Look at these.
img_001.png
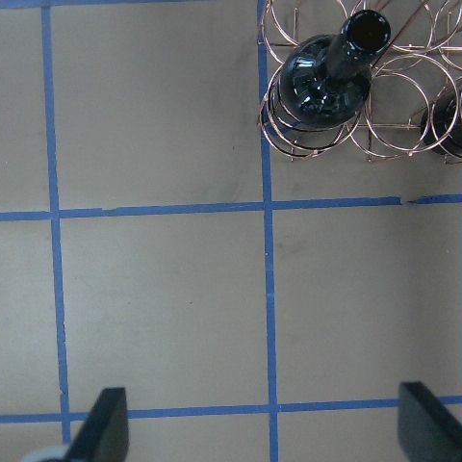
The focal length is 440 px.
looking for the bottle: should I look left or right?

right

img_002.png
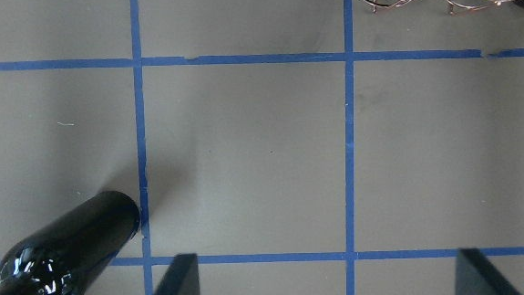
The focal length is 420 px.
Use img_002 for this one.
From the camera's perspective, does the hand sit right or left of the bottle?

right

